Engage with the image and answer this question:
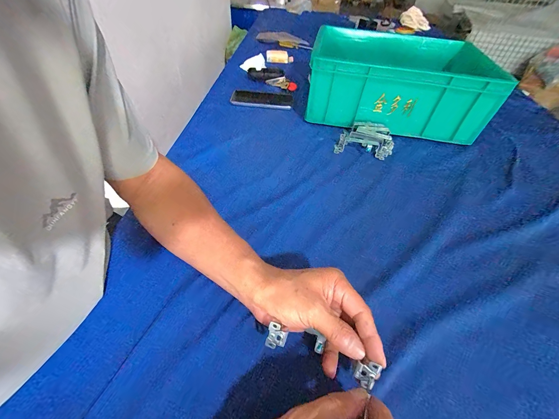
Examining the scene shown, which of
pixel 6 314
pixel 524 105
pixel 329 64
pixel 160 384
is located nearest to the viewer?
pixel 6 314

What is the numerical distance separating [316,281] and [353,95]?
466 millimetres

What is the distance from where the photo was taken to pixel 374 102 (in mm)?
564

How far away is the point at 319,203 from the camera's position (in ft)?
2.086

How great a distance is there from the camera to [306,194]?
25.16 inches

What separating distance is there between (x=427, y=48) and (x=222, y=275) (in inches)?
32.54

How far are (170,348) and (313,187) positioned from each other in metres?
0.451

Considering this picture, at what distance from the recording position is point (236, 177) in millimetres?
685

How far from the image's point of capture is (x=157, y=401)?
26.8 centimetres

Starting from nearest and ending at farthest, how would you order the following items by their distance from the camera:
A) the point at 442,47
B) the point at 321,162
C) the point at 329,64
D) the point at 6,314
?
the point at 6,314 < the point at 329,64 < the point at 321,162 < the point at 442,47

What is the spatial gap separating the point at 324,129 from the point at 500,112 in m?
0.634

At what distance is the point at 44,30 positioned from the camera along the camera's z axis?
0.596 feet

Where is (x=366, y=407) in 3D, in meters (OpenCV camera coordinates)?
(0.069, 0.157, 0.199)

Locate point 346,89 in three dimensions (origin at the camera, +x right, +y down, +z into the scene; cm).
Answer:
(14.8, -26.5, 55.4)

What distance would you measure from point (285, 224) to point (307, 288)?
407 mm

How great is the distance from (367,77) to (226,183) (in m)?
0.417

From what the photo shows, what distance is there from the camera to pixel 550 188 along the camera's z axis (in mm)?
494

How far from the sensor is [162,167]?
1.156ft

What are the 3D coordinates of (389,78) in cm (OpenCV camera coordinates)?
(22.6, -26.8, 51.6)

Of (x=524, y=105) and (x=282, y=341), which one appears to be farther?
(x=524, y=105)

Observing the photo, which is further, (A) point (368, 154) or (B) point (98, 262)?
(A) point (368, 154)

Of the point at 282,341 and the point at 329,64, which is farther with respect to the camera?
the point at 329,64

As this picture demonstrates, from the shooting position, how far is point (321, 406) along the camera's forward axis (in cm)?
19.5
